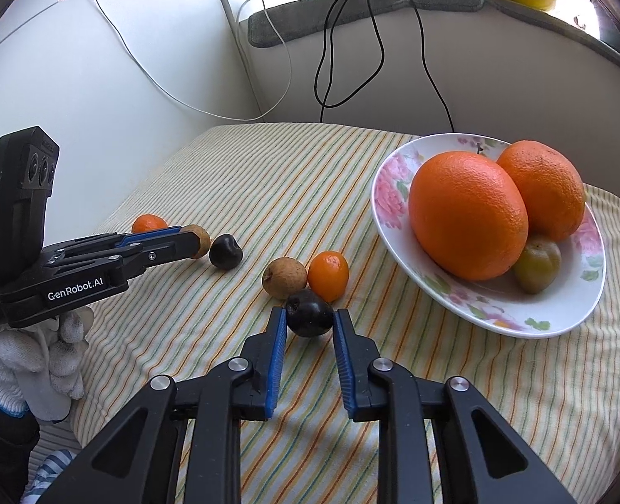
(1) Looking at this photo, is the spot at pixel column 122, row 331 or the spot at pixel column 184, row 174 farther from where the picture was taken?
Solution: the spot at pixel column 184, row 174
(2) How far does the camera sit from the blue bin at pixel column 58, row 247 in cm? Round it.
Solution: can't see any blue bin
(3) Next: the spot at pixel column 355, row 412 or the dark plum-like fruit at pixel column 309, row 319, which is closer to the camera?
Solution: the spot at pixel column 355, row 412
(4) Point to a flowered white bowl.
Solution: column 392, row 196
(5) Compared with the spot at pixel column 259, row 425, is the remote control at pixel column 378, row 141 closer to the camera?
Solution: no remote control in this image
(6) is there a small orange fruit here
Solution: yes
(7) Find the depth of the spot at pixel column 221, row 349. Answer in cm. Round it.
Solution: 14 cm
